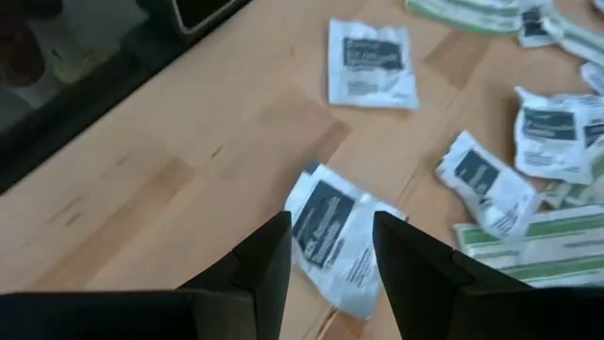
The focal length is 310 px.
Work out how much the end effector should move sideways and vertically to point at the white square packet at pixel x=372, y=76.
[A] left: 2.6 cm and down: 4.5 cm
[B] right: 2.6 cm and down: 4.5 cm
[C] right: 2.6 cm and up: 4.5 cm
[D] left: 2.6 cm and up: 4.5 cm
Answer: [C]
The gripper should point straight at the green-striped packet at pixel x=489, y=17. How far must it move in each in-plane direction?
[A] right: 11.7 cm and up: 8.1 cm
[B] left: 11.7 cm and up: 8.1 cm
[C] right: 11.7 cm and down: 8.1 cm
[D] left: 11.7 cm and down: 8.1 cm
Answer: [A]
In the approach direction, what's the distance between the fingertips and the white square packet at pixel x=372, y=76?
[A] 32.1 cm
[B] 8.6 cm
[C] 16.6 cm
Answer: [B]
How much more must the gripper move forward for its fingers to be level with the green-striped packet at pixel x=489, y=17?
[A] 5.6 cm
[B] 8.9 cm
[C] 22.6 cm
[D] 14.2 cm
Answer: [D]
